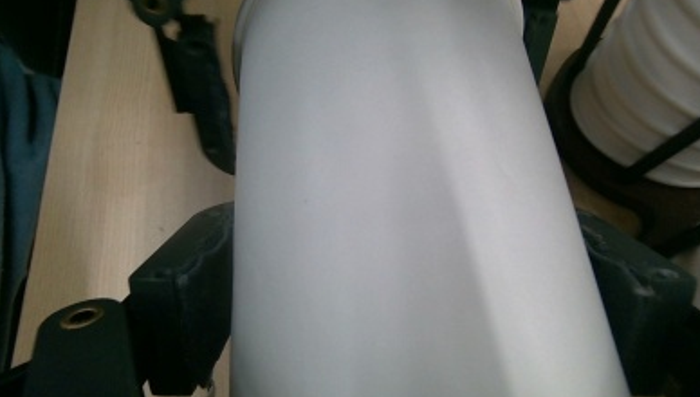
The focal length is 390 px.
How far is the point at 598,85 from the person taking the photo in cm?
17.4

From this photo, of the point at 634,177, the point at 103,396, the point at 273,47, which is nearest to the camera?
the point at 103,396

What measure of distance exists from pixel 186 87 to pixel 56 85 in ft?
0.718

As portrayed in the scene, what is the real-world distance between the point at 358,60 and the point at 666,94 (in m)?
0.142

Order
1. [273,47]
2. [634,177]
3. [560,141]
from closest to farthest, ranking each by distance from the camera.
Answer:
[273,47] < [634,177] < [560,141]

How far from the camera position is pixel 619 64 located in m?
0.160

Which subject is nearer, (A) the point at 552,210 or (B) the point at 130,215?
(A) the point at 552,210

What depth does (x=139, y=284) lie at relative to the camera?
0.209ft

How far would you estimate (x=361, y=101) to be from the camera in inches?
2.52

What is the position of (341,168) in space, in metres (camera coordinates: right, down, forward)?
(-0.001, -0.005, 0.061)

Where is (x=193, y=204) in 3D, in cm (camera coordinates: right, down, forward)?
(-7.8, 0.3, 19.6)

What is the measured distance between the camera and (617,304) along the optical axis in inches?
2.56

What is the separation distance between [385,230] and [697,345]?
0.171ft

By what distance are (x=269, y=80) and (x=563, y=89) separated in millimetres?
184

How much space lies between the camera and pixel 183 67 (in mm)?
105

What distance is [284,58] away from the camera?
0.072 m

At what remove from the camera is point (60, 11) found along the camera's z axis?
322mm

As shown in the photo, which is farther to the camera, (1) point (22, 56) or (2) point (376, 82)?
(1) point (22, 56)

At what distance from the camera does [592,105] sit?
17.9cm

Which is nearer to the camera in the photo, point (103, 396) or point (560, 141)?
point (103, 396)

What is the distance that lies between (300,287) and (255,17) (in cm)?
5.9

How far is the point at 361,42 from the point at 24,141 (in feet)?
0.778

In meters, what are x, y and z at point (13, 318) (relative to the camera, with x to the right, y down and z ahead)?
(-0.153, 0.055, 0.179)
